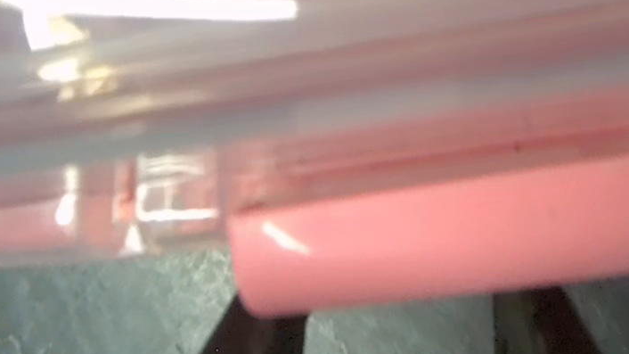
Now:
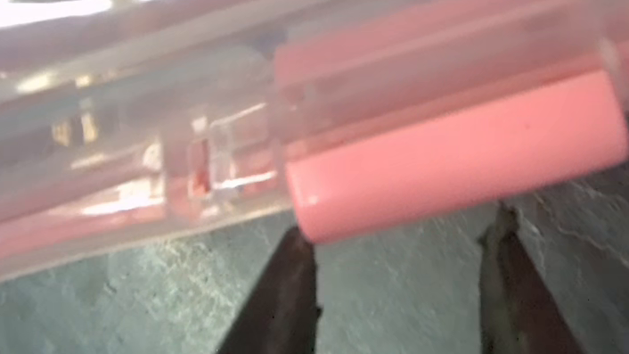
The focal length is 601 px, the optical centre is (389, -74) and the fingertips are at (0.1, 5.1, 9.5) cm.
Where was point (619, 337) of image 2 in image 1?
out of view
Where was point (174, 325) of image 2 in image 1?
[160, 276]
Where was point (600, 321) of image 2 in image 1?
out of view
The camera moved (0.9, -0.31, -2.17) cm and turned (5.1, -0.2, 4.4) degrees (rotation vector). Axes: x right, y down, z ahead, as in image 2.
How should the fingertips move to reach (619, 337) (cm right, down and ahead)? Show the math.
In image 1: out of view, so can't triangulate
Depth ~ 13.8 cm
Right of the camera ~ 5.3 cm
Down from the camera ~ 8.8 cm
From the fingertips = (right, down, depth) - fingertips = (5.3, 8.8, 13.8) - (0.1, 5.1, 9.5) = (5.2, 3.7, 4.3) cm
Is that point where the fingertips would close? no
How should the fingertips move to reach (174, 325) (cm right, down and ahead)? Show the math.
In image 1: (160, 276)
Lens distortion: small, but non-square pixels can throw off triangulation
Depth ~ 16.1 cm
Right of the camera ~ -5.8 cm
Down from the camera ~ 10.0 cm
From the fingertips = (right, down, depth) - fingertips = (-5.8, 10.0, 16.1) - (0.1, 5.1, 9.5) = (-5.9, 4.9, 6.6) cm
Is that point where the fingertips would close? no
